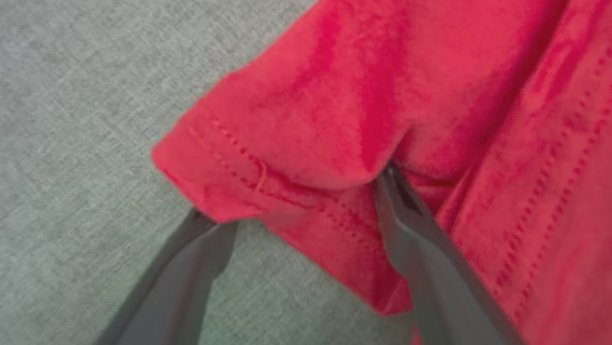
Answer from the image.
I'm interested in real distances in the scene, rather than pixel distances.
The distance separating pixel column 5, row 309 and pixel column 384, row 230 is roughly 0.110m.
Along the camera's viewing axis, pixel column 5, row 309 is 0.095m out.
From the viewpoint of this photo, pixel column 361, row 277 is 0.097m away.
